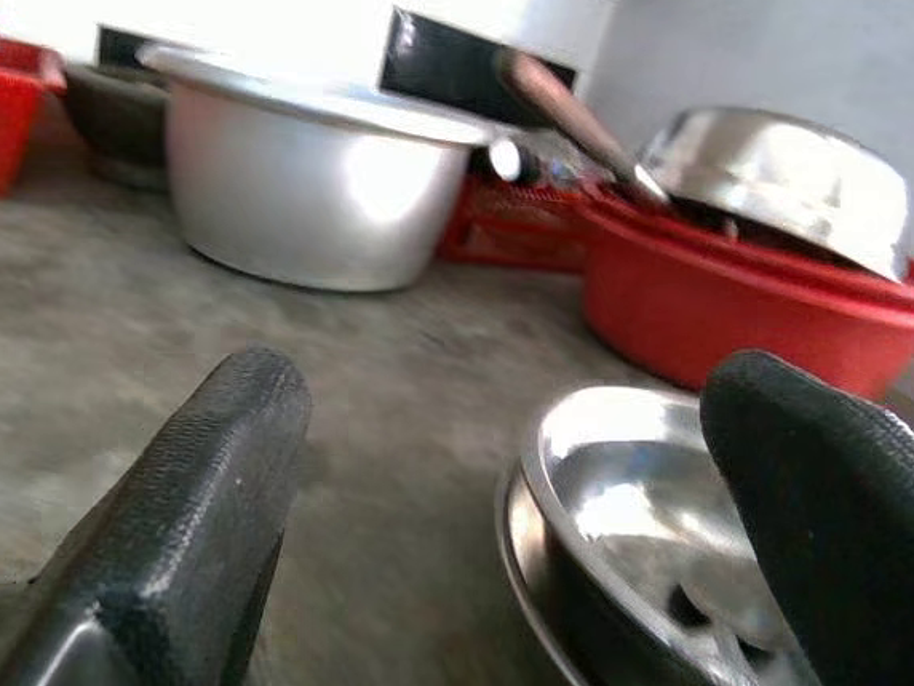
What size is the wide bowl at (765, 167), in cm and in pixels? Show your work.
True span ≈ 16.5 cm
Endpoints: (665, 128), (906, 222)
Span in pixels = √((906 - 665)² + (222 - 128)²) = 259 px
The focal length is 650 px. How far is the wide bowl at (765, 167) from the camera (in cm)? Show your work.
Depth = focal length × true span / span in pixels = 650 × 16.5 / 259 = 41.4 cm
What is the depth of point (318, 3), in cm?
67.7
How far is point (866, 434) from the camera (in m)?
0.07
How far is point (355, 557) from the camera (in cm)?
20.8
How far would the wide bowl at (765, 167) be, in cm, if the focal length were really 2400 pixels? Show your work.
Depth = focal length × true span / span in pixels = 2400 × 16.5 / 259 = 152.9 cm
